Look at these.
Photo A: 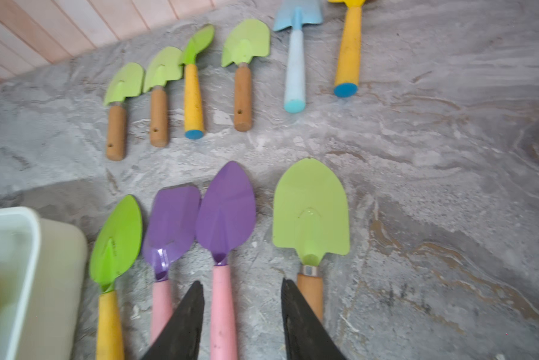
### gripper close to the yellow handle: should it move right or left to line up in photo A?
left

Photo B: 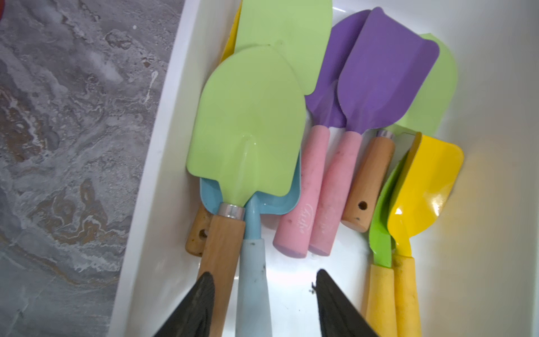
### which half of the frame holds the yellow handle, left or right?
right

